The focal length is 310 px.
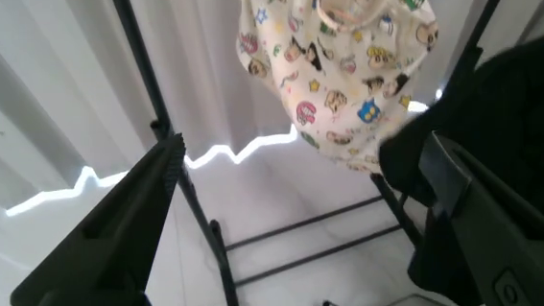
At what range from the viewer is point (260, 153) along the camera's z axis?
57.22 inches

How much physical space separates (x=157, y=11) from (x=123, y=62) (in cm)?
20.8

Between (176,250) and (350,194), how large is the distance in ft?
2.41

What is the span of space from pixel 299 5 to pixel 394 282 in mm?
983

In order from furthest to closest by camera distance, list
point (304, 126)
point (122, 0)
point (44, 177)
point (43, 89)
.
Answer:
point (44, 177), point (43, 89), point (304, 126), point (122, 0)

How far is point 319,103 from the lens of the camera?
2.012ft

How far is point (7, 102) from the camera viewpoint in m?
0.93

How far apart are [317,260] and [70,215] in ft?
3.27

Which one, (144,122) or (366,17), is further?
(144,122)

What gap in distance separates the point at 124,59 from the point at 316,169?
33.94 inches

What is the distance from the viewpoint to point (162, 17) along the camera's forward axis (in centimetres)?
92.9

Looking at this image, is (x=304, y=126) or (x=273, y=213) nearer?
(x=304, y=126)

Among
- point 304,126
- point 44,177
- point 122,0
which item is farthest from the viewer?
point 44,177

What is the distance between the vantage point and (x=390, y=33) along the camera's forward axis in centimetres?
44.0

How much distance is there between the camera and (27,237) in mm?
1216

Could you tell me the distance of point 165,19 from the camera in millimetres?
937

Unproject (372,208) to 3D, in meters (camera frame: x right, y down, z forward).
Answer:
(0.411, 0.228, 1.282)

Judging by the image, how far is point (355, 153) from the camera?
0.64 metres

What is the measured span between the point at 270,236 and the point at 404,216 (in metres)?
0.53

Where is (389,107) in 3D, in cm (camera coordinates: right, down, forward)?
(19.7, -7.7, 52.7)

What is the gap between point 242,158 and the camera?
143.7 centimetres

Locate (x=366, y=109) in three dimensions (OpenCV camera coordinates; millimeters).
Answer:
(165, -76, 547)

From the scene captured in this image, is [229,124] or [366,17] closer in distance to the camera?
[366,17]
